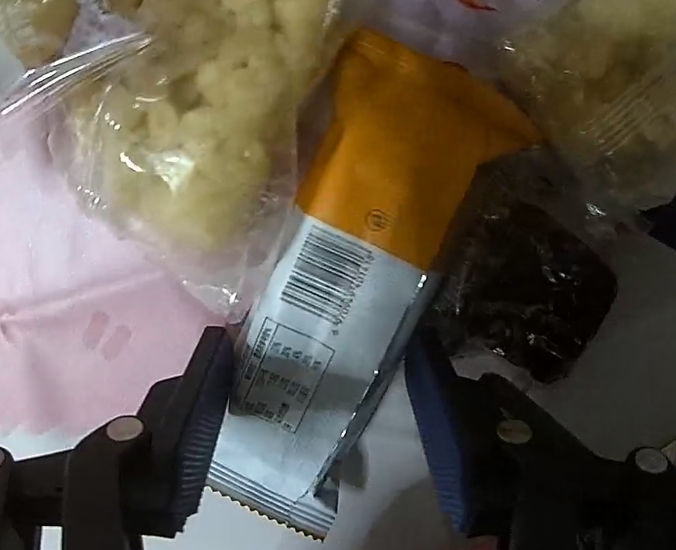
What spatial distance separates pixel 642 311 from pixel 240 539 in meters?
0.145

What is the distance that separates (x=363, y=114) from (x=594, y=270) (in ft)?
0.229

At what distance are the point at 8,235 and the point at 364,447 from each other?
0.114 metres

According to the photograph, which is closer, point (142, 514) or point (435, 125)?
point (142, 514)

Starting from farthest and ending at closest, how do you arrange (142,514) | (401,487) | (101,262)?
(401,487), (101,262), (142,514)

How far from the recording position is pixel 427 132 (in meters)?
0.088

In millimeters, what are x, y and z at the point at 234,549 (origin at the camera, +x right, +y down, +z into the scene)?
(-32, 90, 133)

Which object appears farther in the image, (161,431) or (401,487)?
(401,487)

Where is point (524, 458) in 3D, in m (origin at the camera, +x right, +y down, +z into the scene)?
(0.030, 0.030, 0.069)

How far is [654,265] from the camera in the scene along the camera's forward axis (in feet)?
0.416

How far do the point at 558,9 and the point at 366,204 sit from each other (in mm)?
63

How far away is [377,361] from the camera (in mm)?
100

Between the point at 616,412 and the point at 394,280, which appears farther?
the point at 616,412

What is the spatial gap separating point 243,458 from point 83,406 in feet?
0.165

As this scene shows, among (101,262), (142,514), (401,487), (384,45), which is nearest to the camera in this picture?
(142,514)

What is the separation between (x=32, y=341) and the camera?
0.371 ft

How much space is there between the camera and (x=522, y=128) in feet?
0.299

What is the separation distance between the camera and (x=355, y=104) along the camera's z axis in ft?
0.285

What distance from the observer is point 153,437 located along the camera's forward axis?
74 mm

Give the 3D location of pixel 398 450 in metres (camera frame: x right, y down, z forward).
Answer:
(0.018, 0.050, 0.129)

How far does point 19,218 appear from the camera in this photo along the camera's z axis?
106 mm

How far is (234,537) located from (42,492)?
0.087 metres

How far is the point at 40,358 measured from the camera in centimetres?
11.4
